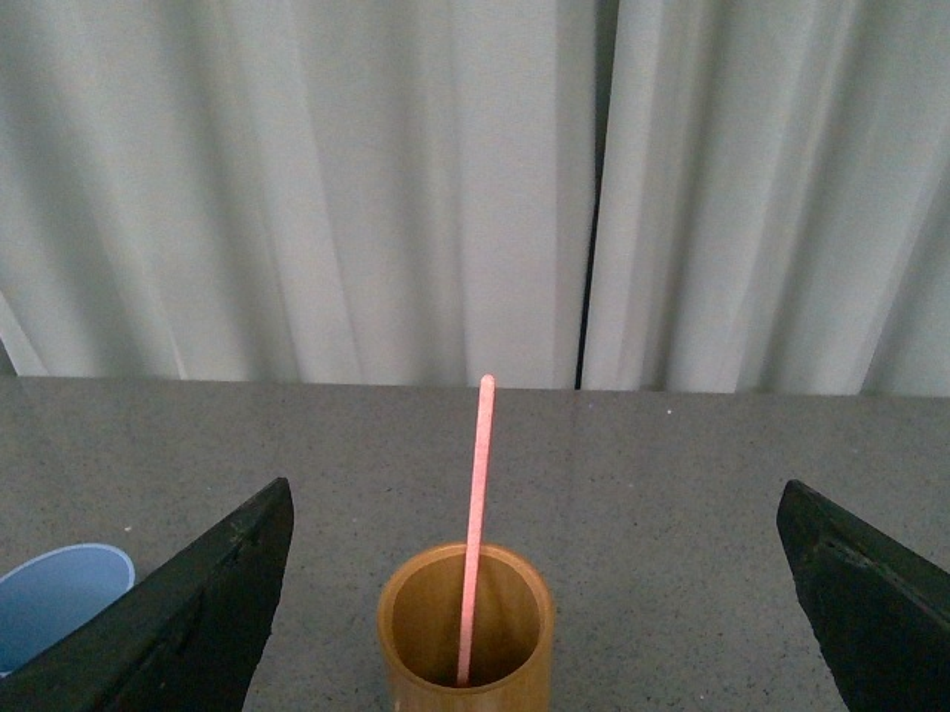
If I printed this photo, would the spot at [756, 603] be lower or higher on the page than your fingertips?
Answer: Lower.
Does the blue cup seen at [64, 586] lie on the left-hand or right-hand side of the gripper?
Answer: Left.
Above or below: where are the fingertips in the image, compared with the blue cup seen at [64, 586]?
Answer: Above.
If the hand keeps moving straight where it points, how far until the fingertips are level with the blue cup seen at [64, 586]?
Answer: 14.5 cm.
